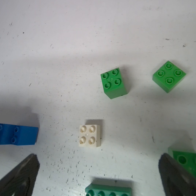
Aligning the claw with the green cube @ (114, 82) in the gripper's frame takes two centimetres to the right and one centimetre up.
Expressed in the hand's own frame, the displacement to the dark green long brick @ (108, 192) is one centimetre to the right, ten centimetres down and three centimetres forward.
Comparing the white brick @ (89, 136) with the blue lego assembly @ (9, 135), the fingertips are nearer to the white brick.
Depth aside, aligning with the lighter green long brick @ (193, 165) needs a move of ten centimetres to the right and four centimetres down.
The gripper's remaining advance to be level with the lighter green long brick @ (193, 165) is two centimetres.
